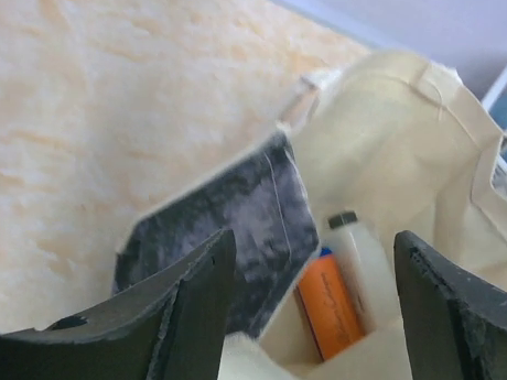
Where along the depth axis is the orange bottle, counting from the camera? Approx. 482 millimetres.
Along the approach vector, what's the offset from the TCP to the dark cap at (343, 218)? Approx. 226 millimetres.
does the gripper need to shift right to line up with the dark cap at (343, 218)
True or false? True.
left or right for the orange bottle Right.
